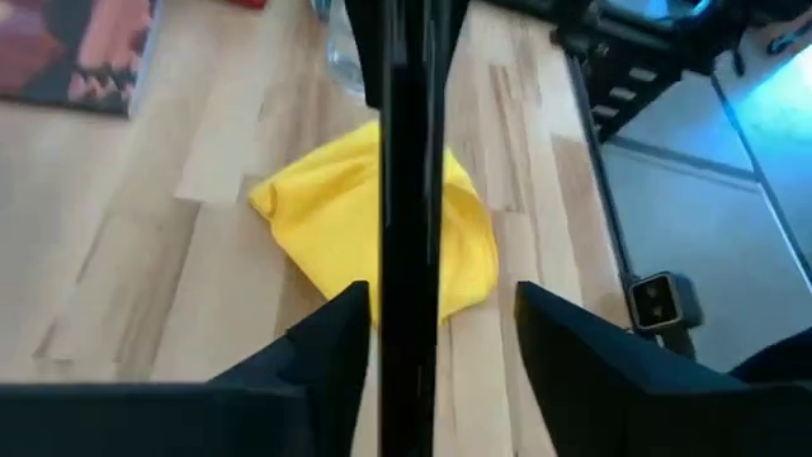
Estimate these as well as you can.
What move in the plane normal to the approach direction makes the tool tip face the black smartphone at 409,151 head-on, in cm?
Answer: 1.0 to the left, 4.4 up
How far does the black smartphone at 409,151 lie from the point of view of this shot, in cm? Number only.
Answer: 7.6
